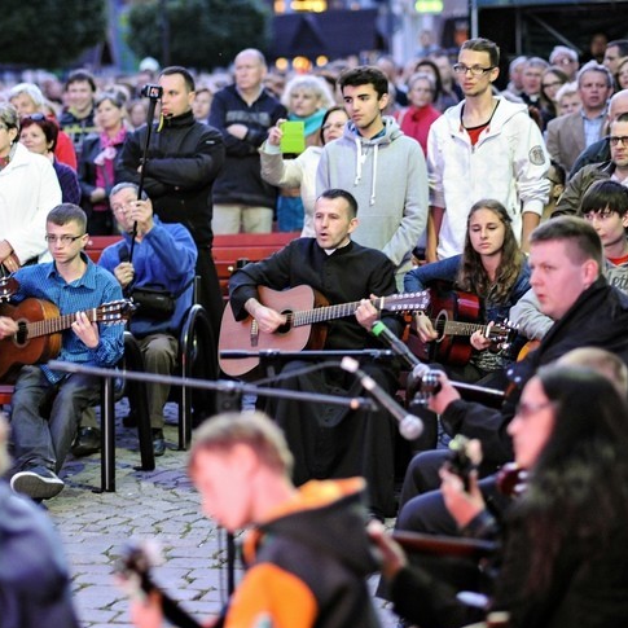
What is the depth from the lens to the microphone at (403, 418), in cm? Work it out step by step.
Opposite edges: (342, 358), (420, 436)
True span across the view ≈ 37.4 cm
Apparent span = sqrt((420 - 342)^2 + (436 - 358)^2) = 110 px
Focal length ≈ 1560 px
Distance = focal length * true span / apparent span = 1560 * 37.4 / 110 = 530.4 cm
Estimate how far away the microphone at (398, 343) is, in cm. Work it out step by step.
Opposite edges: (375, 321), (425, 369)
True span across the view ≈ 28.2 cm
Apparent span = sqrt((425 - 375)^2 + (369 - 321)^2) = 69 px
Distance = focal length * true span / apparent span = 1560 * 28.2 / 69 = 637.6 cm
